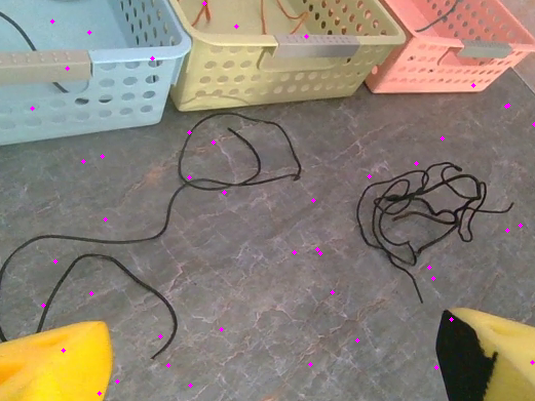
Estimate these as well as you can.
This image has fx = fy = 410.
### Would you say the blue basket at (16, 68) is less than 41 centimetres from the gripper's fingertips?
yes

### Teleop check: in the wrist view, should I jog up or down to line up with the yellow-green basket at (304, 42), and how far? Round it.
up: 4 centimetres

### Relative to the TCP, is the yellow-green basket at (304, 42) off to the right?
yes

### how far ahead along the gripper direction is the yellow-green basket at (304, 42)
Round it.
24 centimetres

